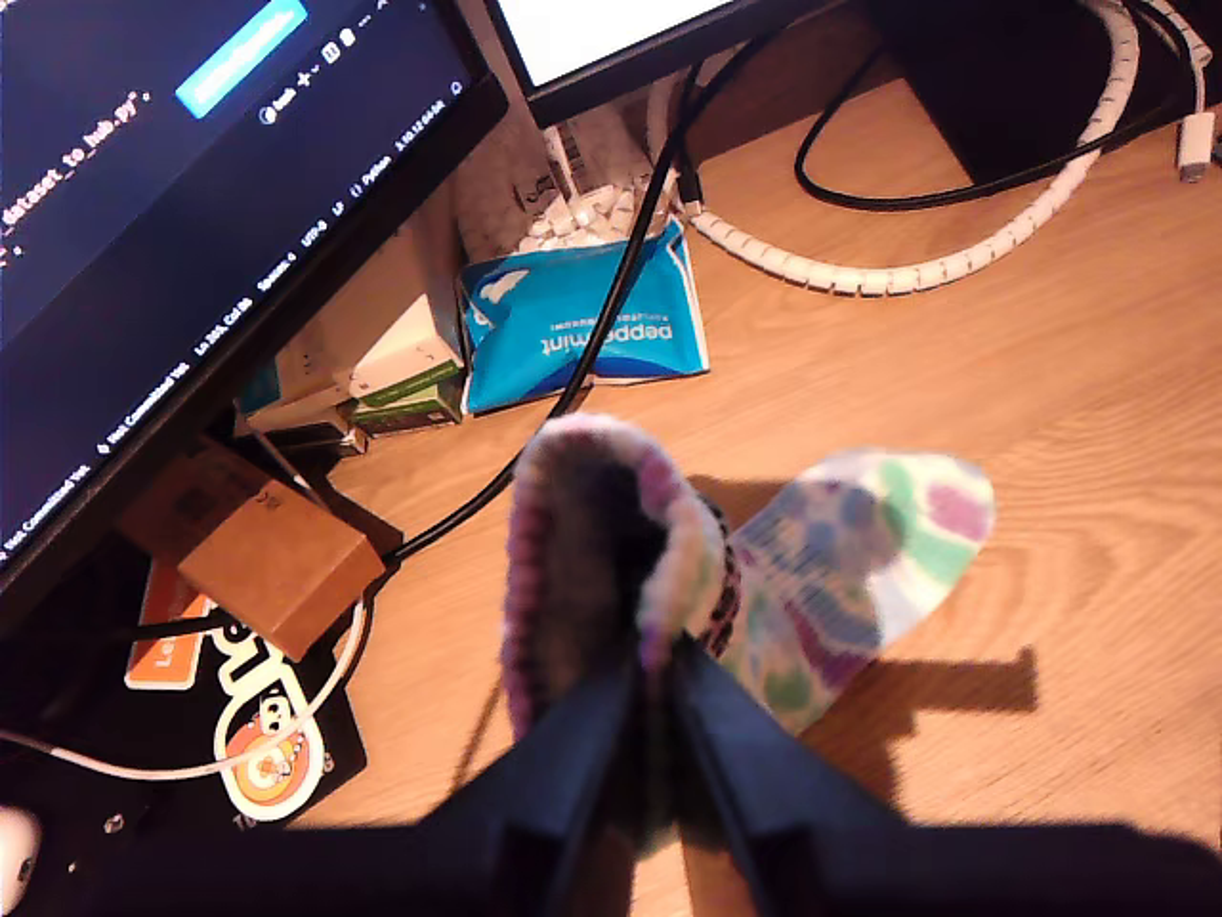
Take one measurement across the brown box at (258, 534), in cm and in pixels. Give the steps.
Real size ~ 5.4 cm
Endpoints: (213, 598), (292, 488)
Size in the image = sqrt((292 - 213)**2 + (598 - 488)**2) = 135 px
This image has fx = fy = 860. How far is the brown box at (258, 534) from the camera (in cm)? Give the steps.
Distance from the camera = focal length * real size / size in the image = 860 * 5.4 / 135 = 34.4 cm
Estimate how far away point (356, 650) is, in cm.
37.6
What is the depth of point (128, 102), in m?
0.23
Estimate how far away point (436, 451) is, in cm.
42.0
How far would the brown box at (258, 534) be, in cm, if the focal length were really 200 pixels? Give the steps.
Distance from the camera = focal length * real size / size in the image = 200 * 5.4 / 135 = 8.0 cm
